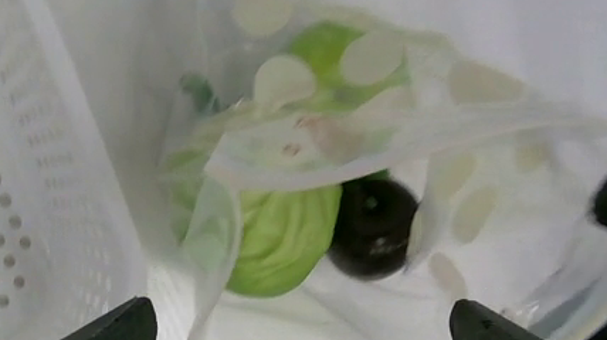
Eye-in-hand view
How far forward must the end effector still travel before its fingertips come level with the bag at (278, 98)?
Answer: 13.8cm
How far in front of the end effector tip, along its axis, is the fruit at (376, 214)?
Answer: 12.4cm
how far sideways is the bag at (278, 98) from the tool tip
Answer: 1.6cm left
Align with the fruit at (376, 214): left or right?
Answer: right
